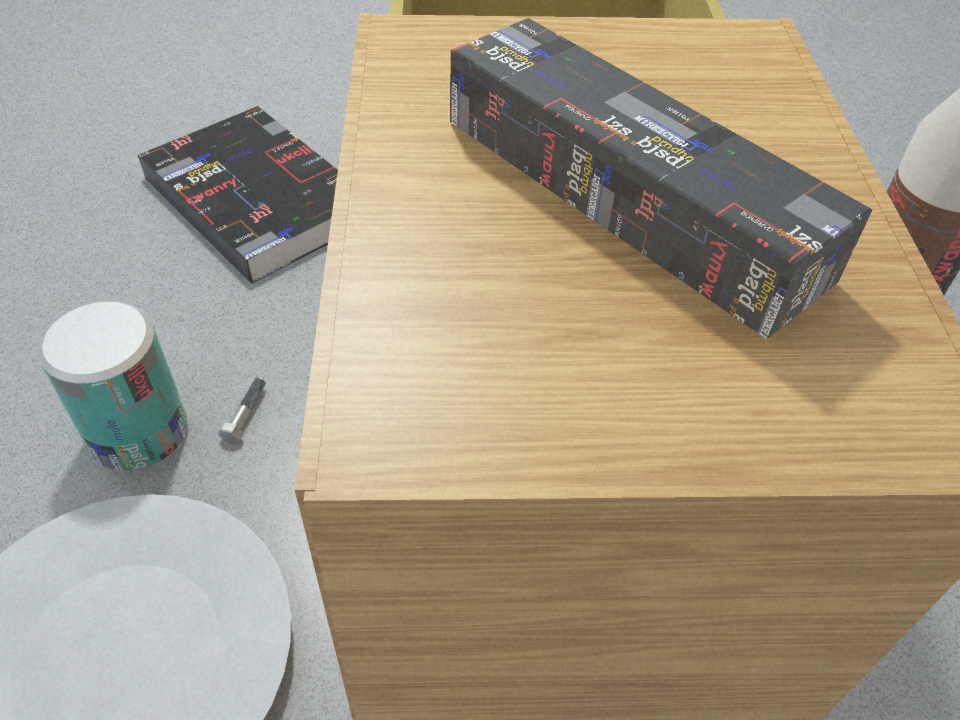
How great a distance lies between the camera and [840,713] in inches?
20.75

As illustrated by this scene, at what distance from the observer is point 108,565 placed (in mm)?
574

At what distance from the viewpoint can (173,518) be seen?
1.930 ft

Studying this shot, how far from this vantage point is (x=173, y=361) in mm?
701

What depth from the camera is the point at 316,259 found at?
788 millimetres

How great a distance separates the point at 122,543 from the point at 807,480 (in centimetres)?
47.6

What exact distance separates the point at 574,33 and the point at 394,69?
10.1 cm

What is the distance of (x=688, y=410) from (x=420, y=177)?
15.6 centimetres

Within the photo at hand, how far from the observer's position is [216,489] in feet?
2.039

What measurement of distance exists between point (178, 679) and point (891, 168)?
836 mm

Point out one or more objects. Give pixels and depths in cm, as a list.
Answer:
- bolt (241,413): 65.2 cm
- box (657,173): 30.8 cm

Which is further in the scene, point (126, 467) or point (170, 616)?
point (126, 467)

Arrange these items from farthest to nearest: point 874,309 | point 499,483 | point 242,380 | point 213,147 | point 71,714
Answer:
point 213,147 > point 242,380 > point 71,714 > point 874,309 > point 499,483

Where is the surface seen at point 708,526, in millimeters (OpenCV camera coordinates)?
(74, 54, 274)

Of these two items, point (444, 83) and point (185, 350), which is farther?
point (185, 350)

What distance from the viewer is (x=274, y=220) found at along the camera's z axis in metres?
0.778

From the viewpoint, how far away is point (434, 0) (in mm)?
667

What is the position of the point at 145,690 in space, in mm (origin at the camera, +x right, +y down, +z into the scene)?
(-205, 203, 521)
